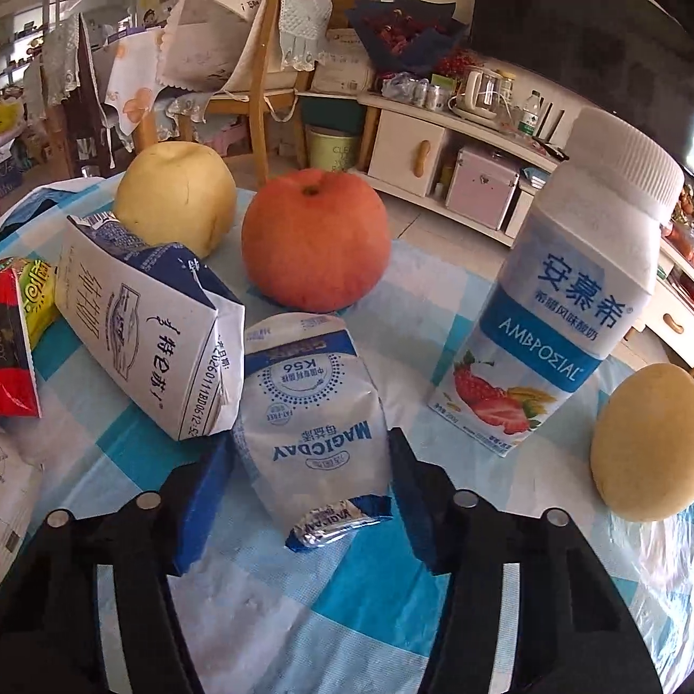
Query: Suppose the red apple and the upright Ambrosial yogurt bottle at pixel (570, 299) switched positions. On which side of the red apple would the upright Ambrosial yogurt bottle at pixel (570, 299) then be, right or left?
Result: left
Query: On which side should I place a label so it sits over the upright Ambrosial yogurt bottle at pixel (570, 299), right or left?
Result: right
Query: Which would a tape measure from the camera show a bigger reading for, the upright Ambrosial yogurt bottle at pixel (570, 299) or the blue-and-white Magicday pouch?
Result: the blue-and-white Magicday pouch
Query: Is the sign of range_to(the red apple) minus range_to(the upright Ambrosial yogurt bottle at pixel (570, 299)) negative or positive?
Result: positive
